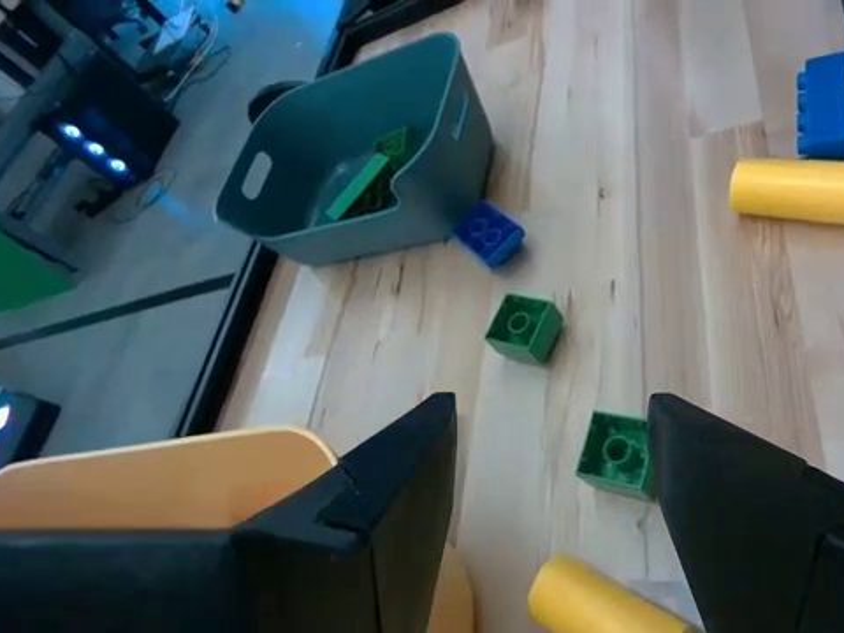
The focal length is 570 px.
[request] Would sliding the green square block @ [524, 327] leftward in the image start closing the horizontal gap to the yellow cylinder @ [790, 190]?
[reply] No
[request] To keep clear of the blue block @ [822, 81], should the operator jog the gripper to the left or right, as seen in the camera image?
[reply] Left
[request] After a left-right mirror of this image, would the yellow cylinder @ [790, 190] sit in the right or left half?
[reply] Left
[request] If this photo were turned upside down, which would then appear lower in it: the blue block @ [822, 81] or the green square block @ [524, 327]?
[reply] The blue block
